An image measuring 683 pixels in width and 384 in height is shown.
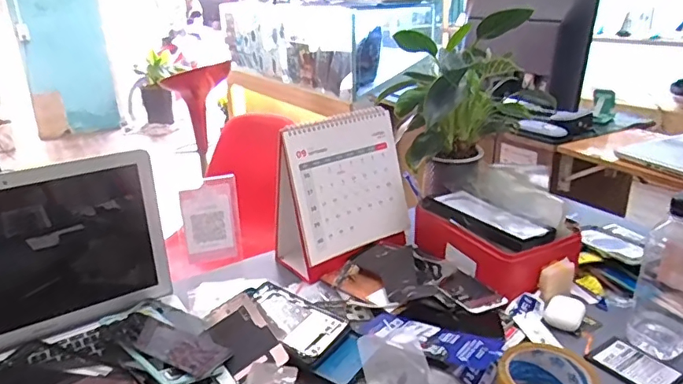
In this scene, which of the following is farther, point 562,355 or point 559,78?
point 559,78

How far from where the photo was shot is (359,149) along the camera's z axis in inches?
31.98

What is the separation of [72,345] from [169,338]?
0.129m

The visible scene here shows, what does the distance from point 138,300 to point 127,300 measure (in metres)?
0.016

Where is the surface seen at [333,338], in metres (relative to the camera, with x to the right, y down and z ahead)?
(-0.010, 0.172, 0.602)

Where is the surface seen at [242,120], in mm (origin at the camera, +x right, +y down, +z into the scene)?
(-308, -225, 1609)

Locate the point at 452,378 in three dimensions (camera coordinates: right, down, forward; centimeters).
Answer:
(11.5, 19.4, 53.4)

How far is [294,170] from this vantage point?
737mm

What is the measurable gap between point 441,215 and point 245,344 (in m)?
0.343

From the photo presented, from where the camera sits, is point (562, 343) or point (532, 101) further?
point (532, 101)

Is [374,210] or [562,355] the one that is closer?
[562,355]

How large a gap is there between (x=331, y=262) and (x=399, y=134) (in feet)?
0.922

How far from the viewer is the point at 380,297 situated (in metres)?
0.694

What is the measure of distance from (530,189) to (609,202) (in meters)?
1.134

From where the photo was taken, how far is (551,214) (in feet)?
2.540

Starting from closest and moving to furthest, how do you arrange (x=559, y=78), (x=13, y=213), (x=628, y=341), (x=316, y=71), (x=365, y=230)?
(x=628, y=341)
(x=365, y=230)
(x=13, y=213)
(x=559, y=78)
(x=316, y=71)

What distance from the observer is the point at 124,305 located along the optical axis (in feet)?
2.305

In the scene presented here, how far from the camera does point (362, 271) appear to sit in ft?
2.499

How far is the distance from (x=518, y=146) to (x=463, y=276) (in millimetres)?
958

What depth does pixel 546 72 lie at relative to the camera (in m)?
1.478

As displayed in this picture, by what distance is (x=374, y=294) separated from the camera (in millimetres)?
700

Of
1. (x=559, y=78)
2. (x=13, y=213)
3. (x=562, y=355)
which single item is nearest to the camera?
(x=562, y=355)

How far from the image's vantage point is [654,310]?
25.78 inches
